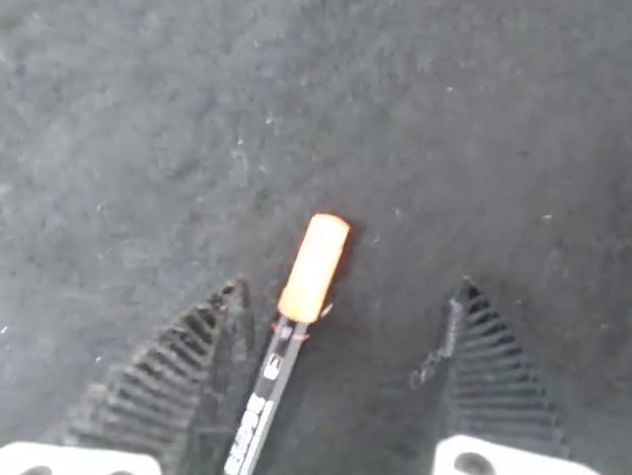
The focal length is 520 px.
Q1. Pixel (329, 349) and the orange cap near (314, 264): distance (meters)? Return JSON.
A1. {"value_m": 0.028}

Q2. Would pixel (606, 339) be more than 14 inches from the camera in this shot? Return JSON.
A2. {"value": false}

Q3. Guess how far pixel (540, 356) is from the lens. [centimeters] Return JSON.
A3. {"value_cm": 14.8}

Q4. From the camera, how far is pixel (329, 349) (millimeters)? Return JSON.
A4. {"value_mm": 147}

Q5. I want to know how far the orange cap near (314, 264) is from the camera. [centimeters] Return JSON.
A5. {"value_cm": 13.5}

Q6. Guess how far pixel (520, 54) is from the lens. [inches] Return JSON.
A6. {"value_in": 5.1}

